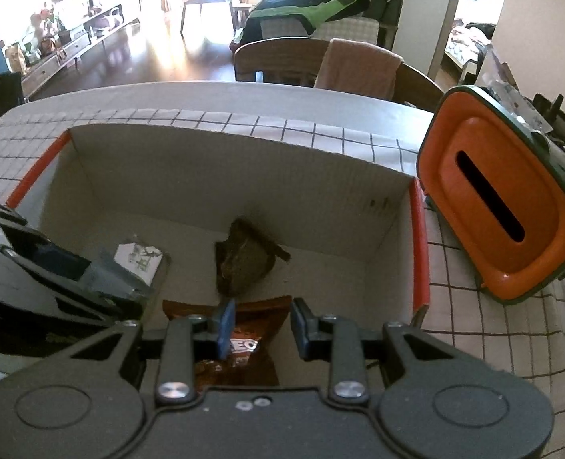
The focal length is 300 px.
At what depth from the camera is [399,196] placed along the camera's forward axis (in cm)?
19.4

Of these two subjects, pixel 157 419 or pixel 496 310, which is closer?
pixel 157 419

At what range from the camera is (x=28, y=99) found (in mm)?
1710

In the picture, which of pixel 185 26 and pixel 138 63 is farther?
pixel 185 26

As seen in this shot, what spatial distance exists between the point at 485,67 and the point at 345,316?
38.65 inches

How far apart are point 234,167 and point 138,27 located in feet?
14.142

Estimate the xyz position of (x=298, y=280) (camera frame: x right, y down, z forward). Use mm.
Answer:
(13, 42, 247)

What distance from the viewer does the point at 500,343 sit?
0.219 meters

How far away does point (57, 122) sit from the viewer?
386 millimetres

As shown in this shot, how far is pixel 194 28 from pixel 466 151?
12.012ft

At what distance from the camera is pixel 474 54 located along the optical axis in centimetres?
211.7

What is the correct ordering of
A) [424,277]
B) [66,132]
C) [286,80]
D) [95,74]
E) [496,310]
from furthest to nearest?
[95,74] → [286,80] → [496,310] → [66,132] → [424,277]

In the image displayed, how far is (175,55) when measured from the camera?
7.610 ft

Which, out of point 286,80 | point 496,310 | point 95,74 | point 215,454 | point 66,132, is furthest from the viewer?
point 95,74

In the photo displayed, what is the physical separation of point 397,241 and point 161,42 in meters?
3.444

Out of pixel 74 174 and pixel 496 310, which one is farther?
pixel 496 310

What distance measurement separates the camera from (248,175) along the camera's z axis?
0.218m

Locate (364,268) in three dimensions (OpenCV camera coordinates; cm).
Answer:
(7.2, 3.4, 25.2)

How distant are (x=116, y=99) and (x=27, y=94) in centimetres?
237.9

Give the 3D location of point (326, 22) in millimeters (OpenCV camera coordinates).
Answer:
(259, -1133, 1332)

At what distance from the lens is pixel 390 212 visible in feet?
0.671

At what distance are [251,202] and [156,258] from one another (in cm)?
9.2

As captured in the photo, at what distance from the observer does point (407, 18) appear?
1.362m
